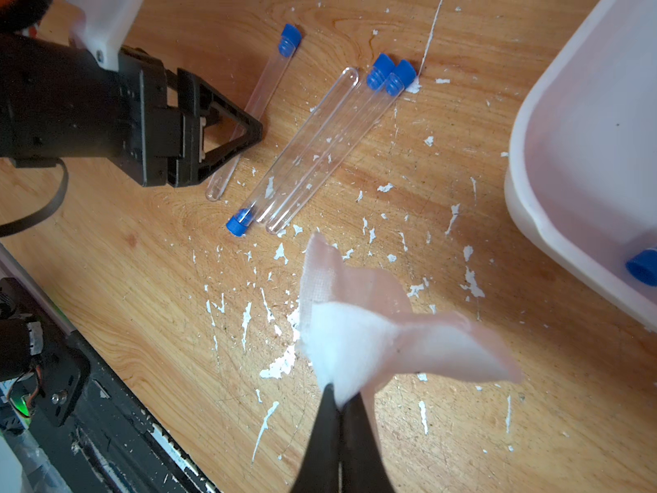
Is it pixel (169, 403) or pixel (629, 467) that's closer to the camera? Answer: Pixel (629, 467).
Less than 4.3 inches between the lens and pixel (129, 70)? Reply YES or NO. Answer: NO.
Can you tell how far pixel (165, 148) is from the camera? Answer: 7.4 inches.
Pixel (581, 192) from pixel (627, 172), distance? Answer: 1.0 inches.
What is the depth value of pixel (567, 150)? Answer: 6.4 inches.
